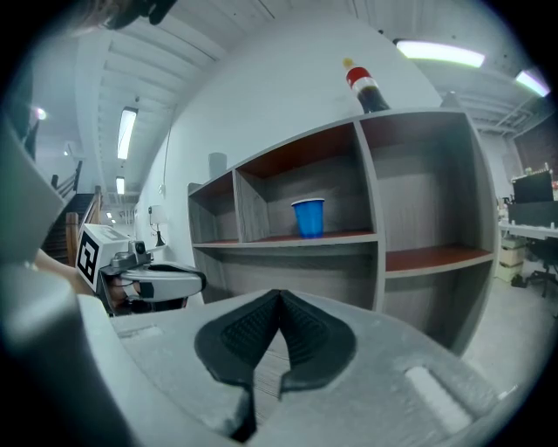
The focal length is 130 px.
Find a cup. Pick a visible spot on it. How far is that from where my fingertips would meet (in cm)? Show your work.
Where the fingertips would meet: at (271, 285), depth: about 10.7 cm
Cup: at (309, 216), depth: about 26.2 cm
Ahead = object depth - fingertip depth = 26.2 - 10.7 = 15.5 cm
Right of the fingertips: about 6.8 cm
Down from the fingertips: about -6.8 cm
Straight-line distance = sqrt(ahead^2 + right^2 + down^2) = sqrt(15.5^2 + 6.8^2 + (-6.8)^2) = 18.2 cm
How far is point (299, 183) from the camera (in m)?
0.385
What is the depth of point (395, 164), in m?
0.248
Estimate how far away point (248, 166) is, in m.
0.336
